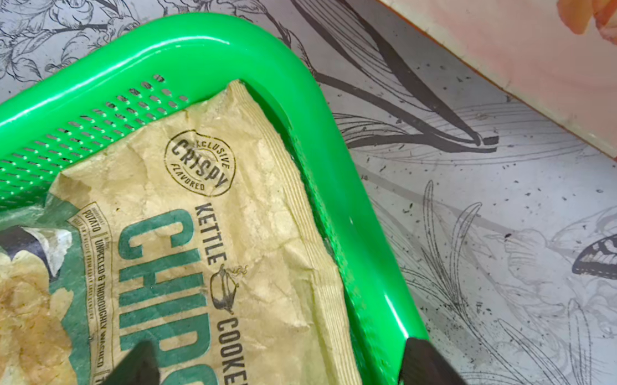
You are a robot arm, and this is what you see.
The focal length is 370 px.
A string stretched from the surface at (x=278, y=63) to the surface at (x=231, y=78) would measure 36 millimeters.
In camera coordinates, the surface at (x=64, y=19) has a depth of 270 millimeters.
Between the surface at (x=580, y=159) and the surface at (x=278, y=63), the nearer to the camera turns out to be the surface at (x=278, y=63).
